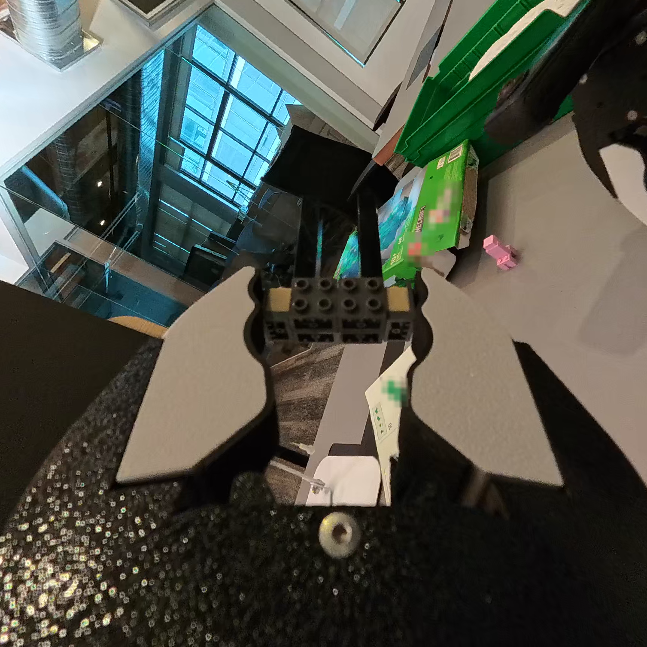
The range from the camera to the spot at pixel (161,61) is 380 cm.
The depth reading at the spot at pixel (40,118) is 234 cm.
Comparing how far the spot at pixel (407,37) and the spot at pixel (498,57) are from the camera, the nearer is the spot at pixel (498,57).
